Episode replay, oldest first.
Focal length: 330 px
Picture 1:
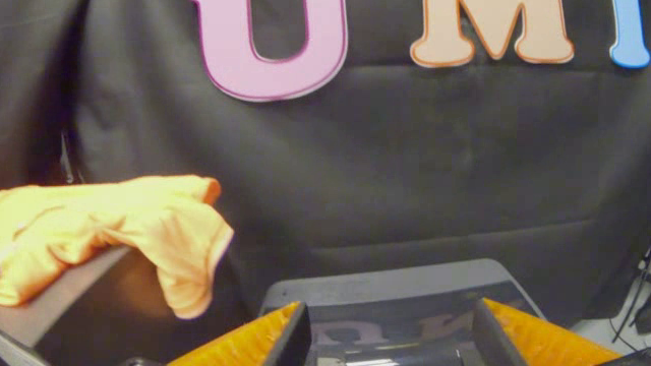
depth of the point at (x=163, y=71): 0.56 meters.
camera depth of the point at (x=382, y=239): 0.62 meters.
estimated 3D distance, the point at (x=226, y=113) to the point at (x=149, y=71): 0.21 meters.
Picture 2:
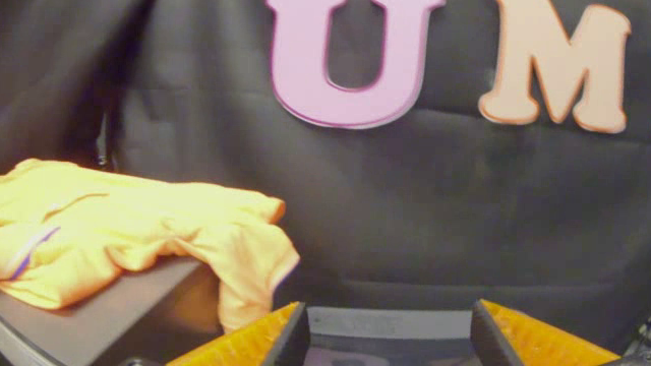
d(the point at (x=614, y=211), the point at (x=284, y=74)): 0.74 meters.
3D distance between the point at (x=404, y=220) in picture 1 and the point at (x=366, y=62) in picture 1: 0.33 meters.
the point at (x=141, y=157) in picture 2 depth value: 0.65 meters.
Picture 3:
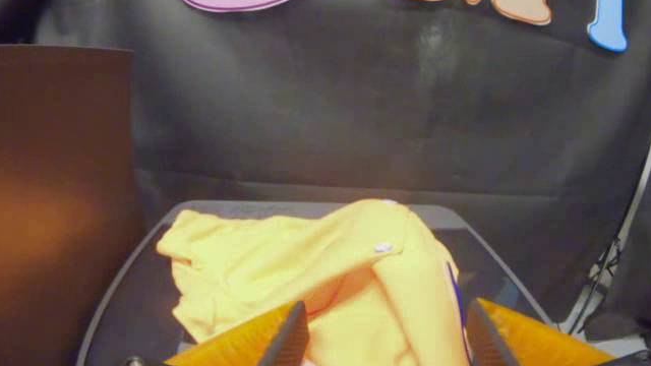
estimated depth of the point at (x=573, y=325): 0.87 meters.
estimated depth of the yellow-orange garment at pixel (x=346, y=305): 0.17 meters.
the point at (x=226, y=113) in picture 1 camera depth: 0.57 meters.
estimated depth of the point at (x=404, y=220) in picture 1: 0.61 meters.
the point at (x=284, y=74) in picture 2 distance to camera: 0.56 meters.
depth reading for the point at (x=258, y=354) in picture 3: 0.10 meters.
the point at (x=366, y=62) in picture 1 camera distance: 0.52 meters.
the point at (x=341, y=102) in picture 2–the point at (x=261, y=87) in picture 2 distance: 0.15 meters.
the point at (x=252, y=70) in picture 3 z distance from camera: 0.49 meters.
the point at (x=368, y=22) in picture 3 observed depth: 0.47 meters.
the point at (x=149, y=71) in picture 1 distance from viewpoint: 0.56 meters.
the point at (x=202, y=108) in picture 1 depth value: 0.57 meters.
